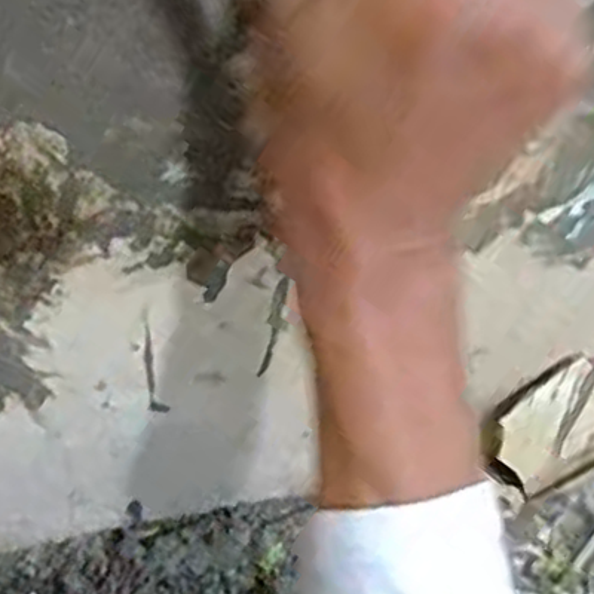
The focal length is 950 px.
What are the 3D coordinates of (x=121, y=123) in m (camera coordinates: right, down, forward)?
(-0.072, -0.069, 0.395)

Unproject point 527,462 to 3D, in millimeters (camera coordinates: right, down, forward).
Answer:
(192, 140, 792)

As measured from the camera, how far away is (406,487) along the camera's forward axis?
305mm

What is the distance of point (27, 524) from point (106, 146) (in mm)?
442

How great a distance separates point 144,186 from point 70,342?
0.137 metres

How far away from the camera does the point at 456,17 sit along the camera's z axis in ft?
0.816

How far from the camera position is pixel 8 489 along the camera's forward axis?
2.274ft

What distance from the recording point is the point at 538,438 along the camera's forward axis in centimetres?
76.8

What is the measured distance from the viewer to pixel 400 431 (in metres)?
0.307

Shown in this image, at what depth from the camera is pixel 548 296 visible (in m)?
0.610

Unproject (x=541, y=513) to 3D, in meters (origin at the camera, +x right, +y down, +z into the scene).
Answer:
(0.216, 0.193, 0.835)

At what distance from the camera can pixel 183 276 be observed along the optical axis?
499 mm

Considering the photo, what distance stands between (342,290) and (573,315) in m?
0.380

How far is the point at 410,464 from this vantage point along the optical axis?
0.307 meters

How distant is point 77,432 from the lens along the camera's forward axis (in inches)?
24.37
